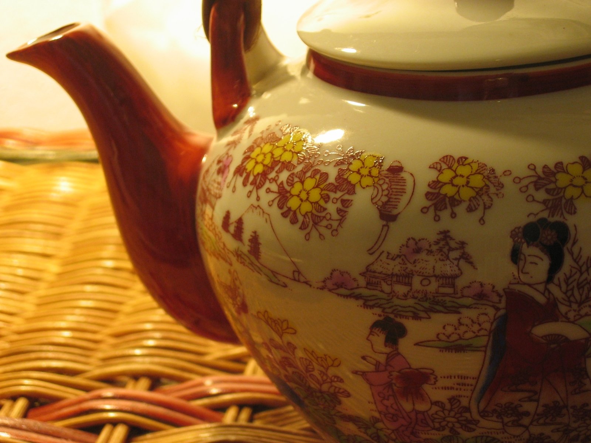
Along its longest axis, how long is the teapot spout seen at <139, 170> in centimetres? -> About 8.5 centimetres.
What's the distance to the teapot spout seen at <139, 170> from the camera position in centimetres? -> About 23.3 centimetres.
